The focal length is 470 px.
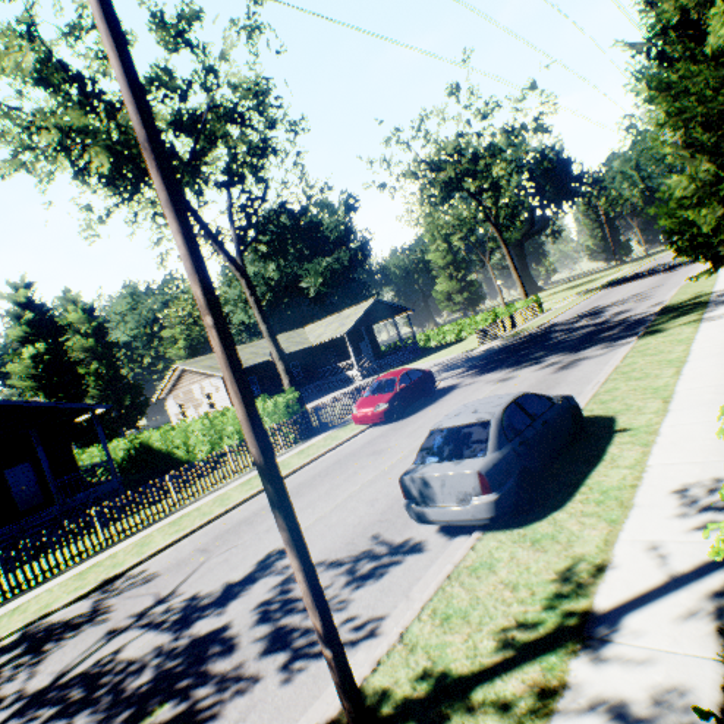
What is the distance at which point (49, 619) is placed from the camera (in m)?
10.2

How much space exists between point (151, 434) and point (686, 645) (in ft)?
101

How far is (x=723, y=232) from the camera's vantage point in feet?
61.2

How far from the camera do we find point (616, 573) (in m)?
5.31

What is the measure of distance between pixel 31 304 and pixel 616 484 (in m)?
68.6

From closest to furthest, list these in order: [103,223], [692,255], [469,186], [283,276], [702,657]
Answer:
[702,657]
[692,255]
[103,223]
[469,186]
[283,276]

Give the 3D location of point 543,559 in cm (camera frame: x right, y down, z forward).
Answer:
(231, 252, 605)

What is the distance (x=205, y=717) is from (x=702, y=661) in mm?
5126

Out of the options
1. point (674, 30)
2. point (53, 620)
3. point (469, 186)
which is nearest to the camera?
point (53, 620)

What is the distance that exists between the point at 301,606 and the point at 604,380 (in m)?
10.6

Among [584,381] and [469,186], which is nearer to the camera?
[584,381]

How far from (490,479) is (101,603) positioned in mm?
8868

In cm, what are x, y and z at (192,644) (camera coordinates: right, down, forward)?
(-257, 427, 714)

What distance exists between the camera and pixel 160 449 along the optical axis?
28249 millimetres

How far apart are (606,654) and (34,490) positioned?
27598 millimetres

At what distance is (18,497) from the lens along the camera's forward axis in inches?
922

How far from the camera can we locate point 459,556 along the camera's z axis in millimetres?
6810

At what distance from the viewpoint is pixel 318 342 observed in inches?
1686

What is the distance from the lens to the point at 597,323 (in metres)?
26.3

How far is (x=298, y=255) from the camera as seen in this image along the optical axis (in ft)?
217

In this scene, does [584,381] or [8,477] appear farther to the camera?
[8,477]

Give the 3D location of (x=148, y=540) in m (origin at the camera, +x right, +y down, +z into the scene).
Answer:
(-6.10, 5.07, 13.41)
